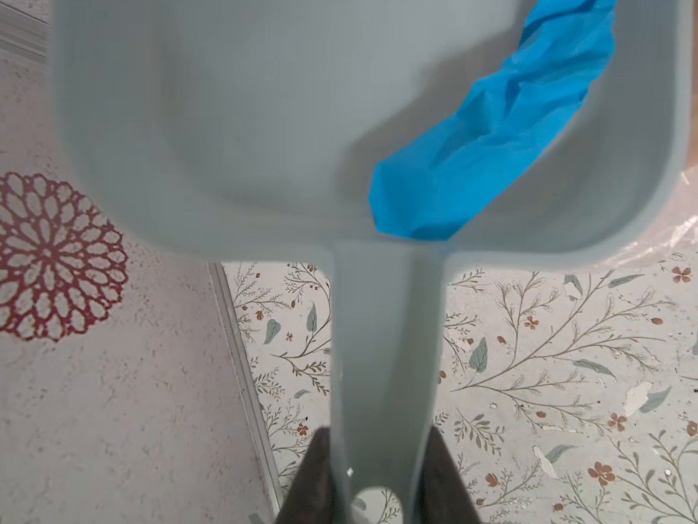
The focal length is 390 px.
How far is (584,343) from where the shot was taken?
35.8 centimetres

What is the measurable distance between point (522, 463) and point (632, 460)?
0.308 feet

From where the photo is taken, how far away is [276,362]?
1.685ft

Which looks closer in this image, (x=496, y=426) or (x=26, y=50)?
(x=496, y=426)

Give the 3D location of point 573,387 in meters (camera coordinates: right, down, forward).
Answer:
(0.209, 0.108, 0.365)

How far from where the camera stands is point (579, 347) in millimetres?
360

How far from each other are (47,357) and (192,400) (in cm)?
17.1

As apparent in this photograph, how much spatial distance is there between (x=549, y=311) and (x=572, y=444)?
4.50 inches

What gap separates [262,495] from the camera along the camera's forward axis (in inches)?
21.66

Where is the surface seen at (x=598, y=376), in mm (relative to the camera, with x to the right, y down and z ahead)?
(227, 96, 354)

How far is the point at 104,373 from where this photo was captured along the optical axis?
45.4cm

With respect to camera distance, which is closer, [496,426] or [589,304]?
[589,304]

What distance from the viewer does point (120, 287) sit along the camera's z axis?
0.50 metres

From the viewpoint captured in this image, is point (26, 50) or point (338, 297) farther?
point (26, 50)

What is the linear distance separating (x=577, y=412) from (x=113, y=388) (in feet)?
1.54

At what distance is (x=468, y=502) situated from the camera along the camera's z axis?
0.238ft

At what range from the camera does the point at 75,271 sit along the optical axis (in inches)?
17.98

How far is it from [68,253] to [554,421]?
528mm

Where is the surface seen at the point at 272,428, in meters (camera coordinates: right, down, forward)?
(-0.093, 0.190, 0.519)

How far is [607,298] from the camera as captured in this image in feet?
1.14

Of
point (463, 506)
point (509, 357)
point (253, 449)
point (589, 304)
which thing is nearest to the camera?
point (463, 506)

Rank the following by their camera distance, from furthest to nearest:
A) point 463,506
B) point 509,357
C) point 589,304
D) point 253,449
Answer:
1. point 253,449
2. point 509,357
3. point 589,304
4. point 463,506

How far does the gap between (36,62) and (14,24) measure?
0.04m
